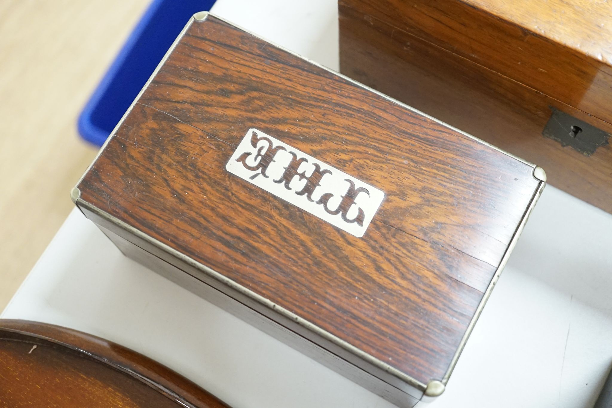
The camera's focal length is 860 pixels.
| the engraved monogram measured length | 8.3 cm |
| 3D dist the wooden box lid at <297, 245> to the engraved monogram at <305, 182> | 3.5 cm |
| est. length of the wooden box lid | 22.0 cm |
